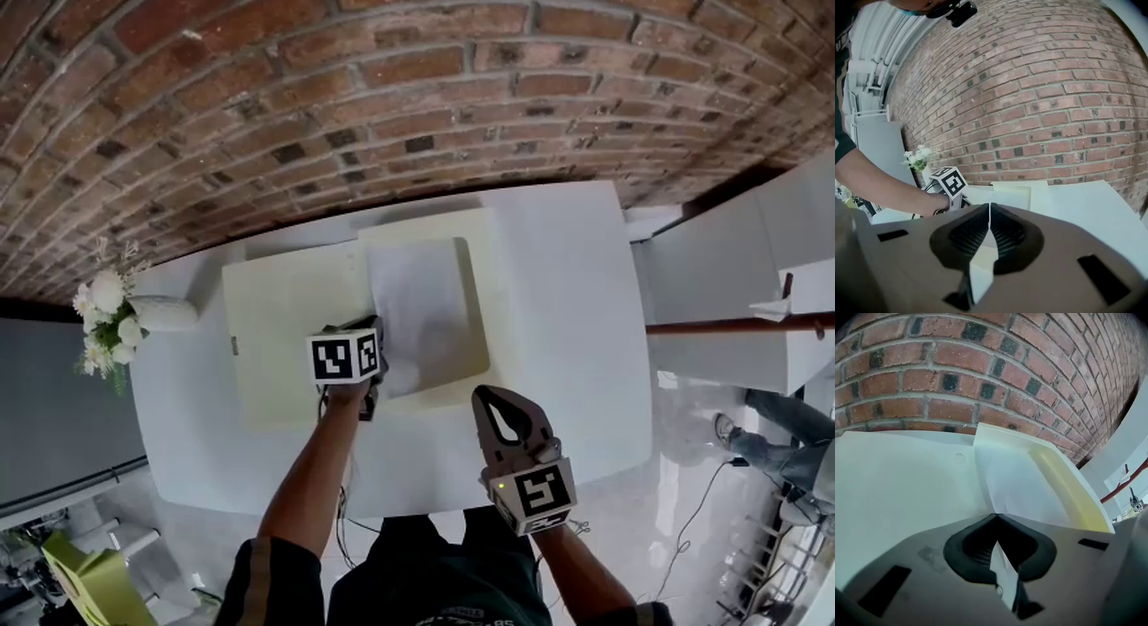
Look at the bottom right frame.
**Which is the far one, the sheet near (1010, 481) or the spot at (1031, 467)?**
the spot at (1031, 467)

**Give me the direct distance from the spot at (998, 472) to the spot at (990, 412). (in millimeters) No need to be exact. Don't use digits.**
one hundred sixty-two millimetres

**Could you work out the distance between the spot at (1031, 467) and the sheet near (1010, 481) in millimeters? No need to be exact. Don't use digits.**
seventy-seven millimetres

